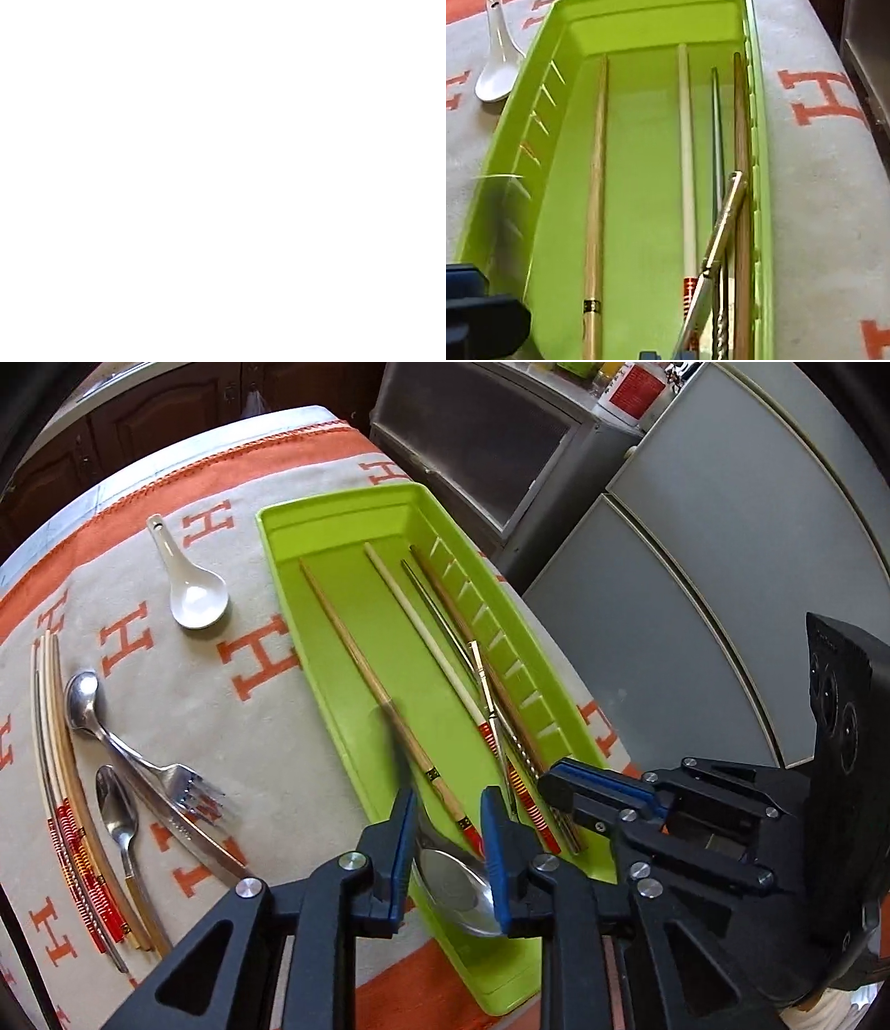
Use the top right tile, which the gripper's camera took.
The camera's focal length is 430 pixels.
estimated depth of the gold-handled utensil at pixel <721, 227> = 0.174 metres.
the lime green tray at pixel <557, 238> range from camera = 0.196 metres.
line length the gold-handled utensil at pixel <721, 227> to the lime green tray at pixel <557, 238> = 0.078 metres.
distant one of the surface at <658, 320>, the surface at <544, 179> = The surface at <544, 179>.
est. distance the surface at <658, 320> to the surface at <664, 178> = 0.070 metres.
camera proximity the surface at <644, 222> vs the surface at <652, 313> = The surface at <652, 313>.
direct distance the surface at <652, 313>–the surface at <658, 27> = 0.174 metres.
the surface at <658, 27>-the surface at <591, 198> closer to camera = The surface at <591, 198>.
